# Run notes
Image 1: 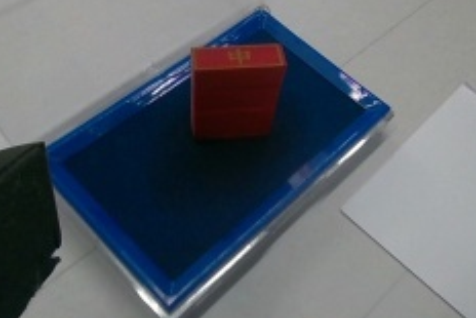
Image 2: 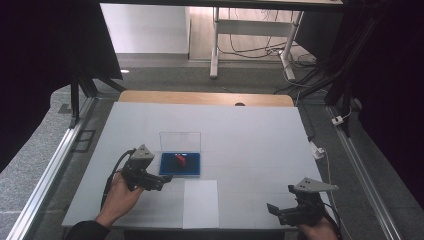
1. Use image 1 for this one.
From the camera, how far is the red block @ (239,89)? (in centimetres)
16.0 cm.
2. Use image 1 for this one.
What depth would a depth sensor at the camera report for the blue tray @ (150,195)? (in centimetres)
17.3 cm.
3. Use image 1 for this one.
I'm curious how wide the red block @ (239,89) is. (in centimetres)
3.2 cm.
